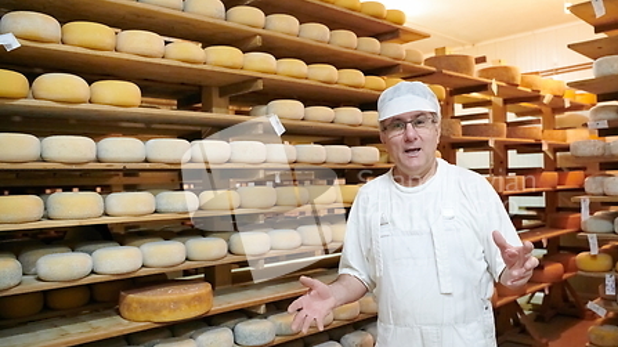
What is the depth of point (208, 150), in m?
2.379
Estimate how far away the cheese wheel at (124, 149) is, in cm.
215.4
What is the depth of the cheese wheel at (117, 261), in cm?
209.8
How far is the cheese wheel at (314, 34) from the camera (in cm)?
286.5
